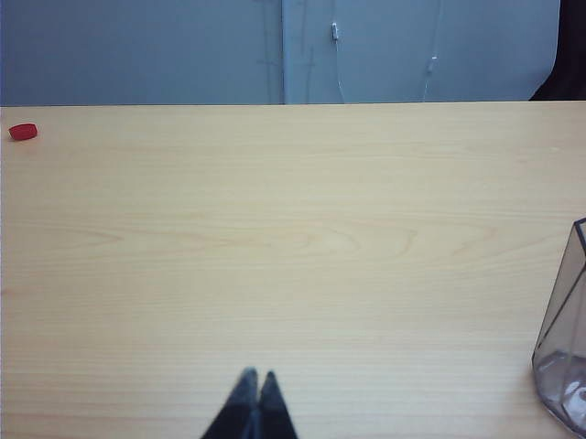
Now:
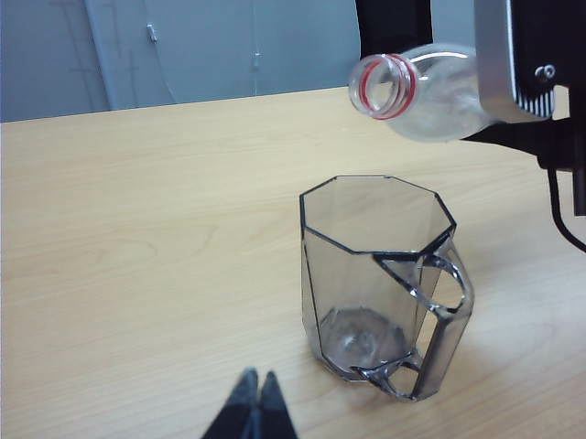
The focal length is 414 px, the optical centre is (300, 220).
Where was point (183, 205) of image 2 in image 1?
[381, 205]
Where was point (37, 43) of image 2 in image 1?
[235, 35]
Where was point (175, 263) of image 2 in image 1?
[377, 262]
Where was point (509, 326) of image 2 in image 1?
out of view
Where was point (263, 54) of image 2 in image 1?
[439, 58]
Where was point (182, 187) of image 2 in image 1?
[379, 187]
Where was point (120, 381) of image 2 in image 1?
[333, 365]
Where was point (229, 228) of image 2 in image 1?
[429, 236]
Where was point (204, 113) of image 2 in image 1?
[396, 115]
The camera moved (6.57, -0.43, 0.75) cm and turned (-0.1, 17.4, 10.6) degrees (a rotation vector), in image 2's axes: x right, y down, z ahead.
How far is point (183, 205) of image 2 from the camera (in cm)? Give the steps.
Same point in image 1: (381, 205)
Lens distortion: small
With the camera's turn undone = (381, 205) rotated by (0.1, -17.4, -10.6) degrees = (251, 202)
Parallax in x = 251 − 183 = 68 px
Pixels from centre = 251 − 300 = -49 px
Depth = (focal length × move right − pixels from centre × move ahead) / parallax = (414 × 6.57 − (-49) × 0.75) / 68 = (2719.98 − (-36.75)) / 68 = 2756.73 / 68 = 40.5 cm
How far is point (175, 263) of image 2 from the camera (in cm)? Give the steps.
Same point in image 1: (377, 262)
Lens distortion: small
With the camera's turn undone = (377, 262) rotated by (0.1, -17.4, -10.6) degrees = (257, 258)
Parallax in x = 257 − 175 = 82 px
Pixels from centre = 257 − 300 = -43 px
Depth = (focal length × move right − pixels from centre × move ahead) / parallax = (414 × 6.57 − (-43) × 0.75) / 82 = (2719.98 − (-32.25)) / 82 = 2752.23 / 82 = 33.6 cm
